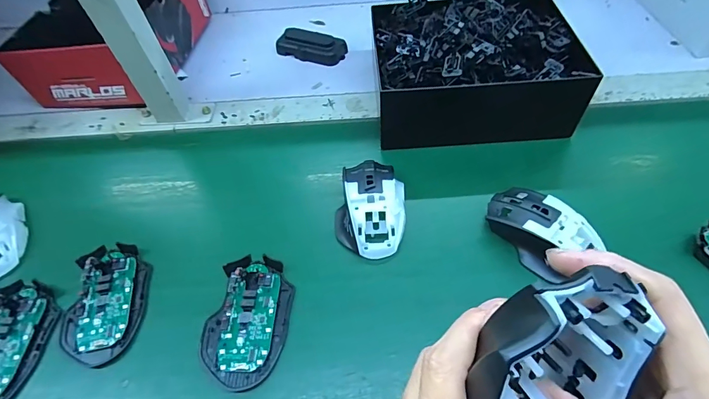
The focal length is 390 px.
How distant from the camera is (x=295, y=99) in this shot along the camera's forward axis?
53.7 cm

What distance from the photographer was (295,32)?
59.3cm

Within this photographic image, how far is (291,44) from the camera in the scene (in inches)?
23.17

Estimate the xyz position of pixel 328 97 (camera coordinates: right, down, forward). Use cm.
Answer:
(-3.6, -14.1, 53.6)

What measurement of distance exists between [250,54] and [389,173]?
33.8 cm

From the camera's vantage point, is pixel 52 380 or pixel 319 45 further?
pixel 319 45

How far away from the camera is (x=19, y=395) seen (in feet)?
1.09

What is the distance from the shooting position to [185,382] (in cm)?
33.1

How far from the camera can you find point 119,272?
384 mm

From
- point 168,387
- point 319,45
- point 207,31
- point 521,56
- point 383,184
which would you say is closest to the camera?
point 168,387

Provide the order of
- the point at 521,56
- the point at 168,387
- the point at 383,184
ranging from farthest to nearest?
1. the point at 521,56
2. the point at 383,184
3. the point at 168,387

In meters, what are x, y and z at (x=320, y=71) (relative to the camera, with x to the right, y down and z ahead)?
(-0.050, -0.189, 0.573)

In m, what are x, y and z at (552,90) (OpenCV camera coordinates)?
(0.214, -0.118, 0.422)

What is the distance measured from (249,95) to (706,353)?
53.3cm

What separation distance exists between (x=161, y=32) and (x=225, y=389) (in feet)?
1.54

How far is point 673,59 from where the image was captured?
1.795 feet

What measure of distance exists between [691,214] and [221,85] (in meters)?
0.70

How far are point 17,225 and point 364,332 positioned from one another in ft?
1.28

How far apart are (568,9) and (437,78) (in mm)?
396

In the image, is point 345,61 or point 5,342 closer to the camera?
point 5,342

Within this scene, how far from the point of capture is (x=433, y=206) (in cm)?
41.5

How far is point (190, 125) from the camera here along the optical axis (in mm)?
517

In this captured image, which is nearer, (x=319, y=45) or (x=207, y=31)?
(x=319, y=45)
